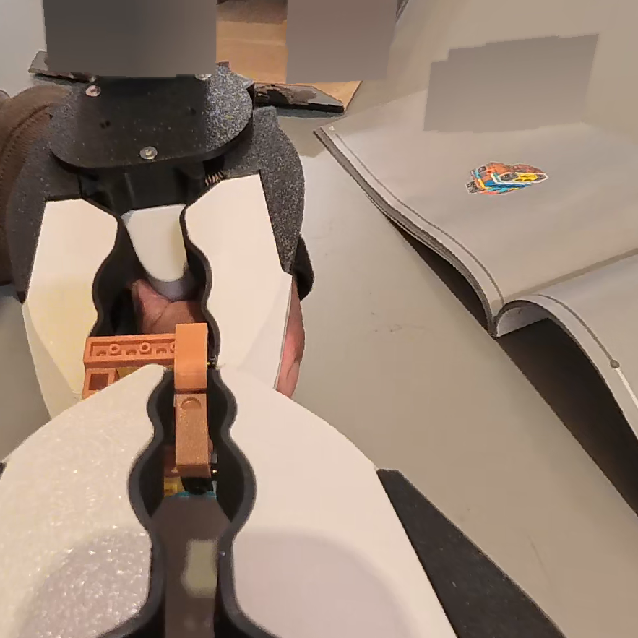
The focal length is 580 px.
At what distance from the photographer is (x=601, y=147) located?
1.223 ft

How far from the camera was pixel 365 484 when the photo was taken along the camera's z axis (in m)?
0.094

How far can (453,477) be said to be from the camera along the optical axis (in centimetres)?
25.4

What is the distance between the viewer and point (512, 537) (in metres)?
0.237

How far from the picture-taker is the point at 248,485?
0.089 meters

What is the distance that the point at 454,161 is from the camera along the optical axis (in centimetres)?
37.8

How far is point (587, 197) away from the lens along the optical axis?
0.338 m

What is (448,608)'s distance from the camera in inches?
2.89

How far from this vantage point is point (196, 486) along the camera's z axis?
14.4 centimetres
